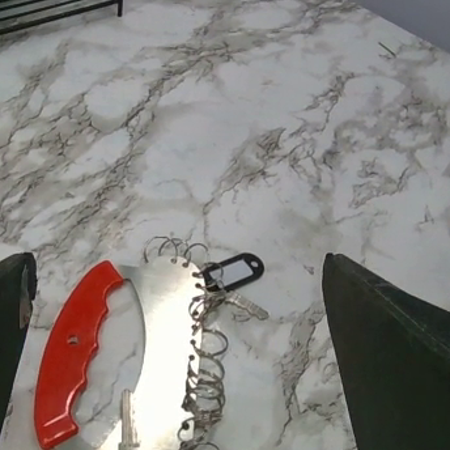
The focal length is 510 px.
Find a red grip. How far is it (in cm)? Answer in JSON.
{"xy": [72, 340], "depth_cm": 30.0}
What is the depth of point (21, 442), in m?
0.264
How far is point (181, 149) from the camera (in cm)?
42.8
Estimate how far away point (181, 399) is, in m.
0.293
